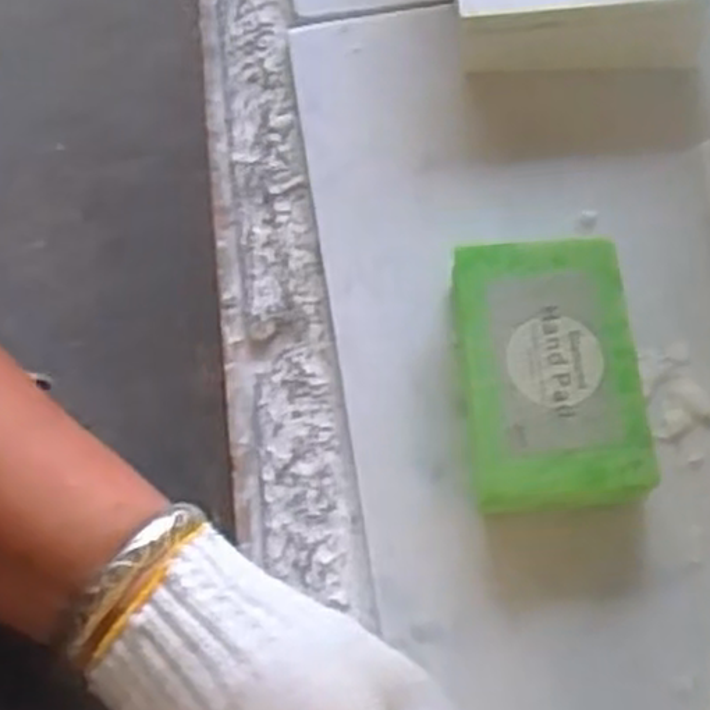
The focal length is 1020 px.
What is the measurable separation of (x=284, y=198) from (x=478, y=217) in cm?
8.2

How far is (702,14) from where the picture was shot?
398 millimetres

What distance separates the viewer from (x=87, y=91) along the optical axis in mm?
1393

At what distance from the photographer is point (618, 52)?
1.356ft

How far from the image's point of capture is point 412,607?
359 millimetres

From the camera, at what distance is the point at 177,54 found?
1418 mm

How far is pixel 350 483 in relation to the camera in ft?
1.247

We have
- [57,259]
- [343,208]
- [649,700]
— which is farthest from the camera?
[57,259]

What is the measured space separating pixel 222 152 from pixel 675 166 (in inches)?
7.57

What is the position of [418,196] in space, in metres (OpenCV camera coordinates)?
(0.026, -0.065, 0.413)

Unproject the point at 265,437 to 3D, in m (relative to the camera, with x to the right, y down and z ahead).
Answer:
(-0.034, 0.031, 0.395)

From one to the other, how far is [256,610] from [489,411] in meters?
0.106

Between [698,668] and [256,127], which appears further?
[256,127]

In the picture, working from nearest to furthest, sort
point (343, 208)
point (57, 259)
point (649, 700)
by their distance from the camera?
point (649, 700)
point (343, 208)
point (57, 259)

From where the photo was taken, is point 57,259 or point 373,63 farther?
point 57,259

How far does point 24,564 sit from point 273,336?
0.445 feet

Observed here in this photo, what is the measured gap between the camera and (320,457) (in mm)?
387

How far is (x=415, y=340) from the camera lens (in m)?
0.391

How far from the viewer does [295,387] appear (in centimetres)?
39.8

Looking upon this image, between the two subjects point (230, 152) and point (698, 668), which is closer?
point (698, 668)

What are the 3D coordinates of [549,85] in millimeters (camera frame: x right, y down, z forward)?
(83, -116, 427)

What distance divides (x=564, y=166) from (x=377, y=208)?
3.16 inches

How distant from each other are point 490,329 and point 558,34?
5.20 inches
